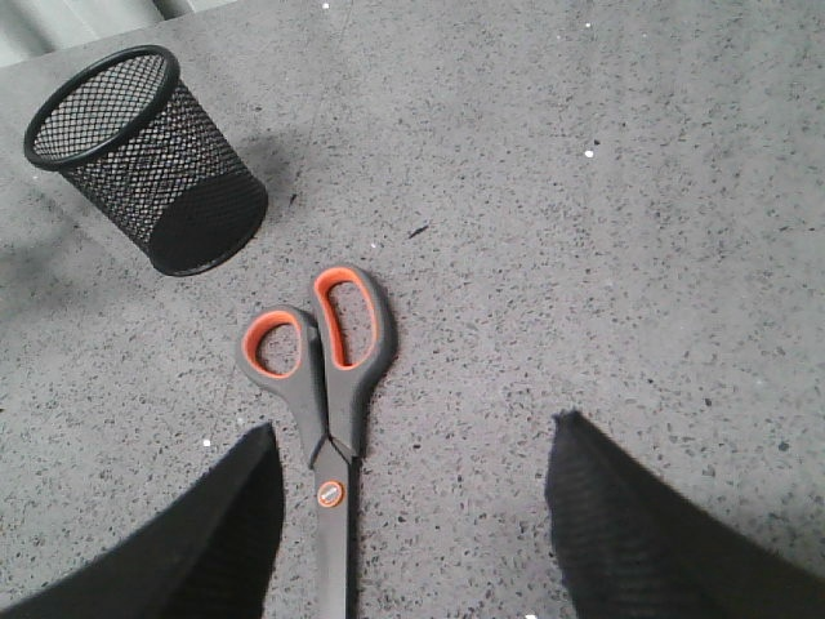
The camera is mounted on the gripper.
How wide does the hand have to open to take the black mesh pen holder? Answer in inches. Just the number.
2.9
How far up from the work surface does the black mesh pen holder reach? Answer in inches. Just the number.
3.8
